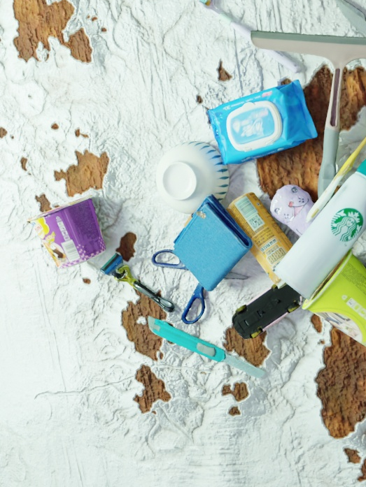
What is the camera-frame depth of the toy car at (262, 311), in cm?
100.7
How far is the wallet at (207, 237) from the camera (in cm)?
98.8
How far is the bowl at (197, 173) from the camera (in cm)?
99.9
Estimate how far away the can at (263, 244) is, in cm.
97.2
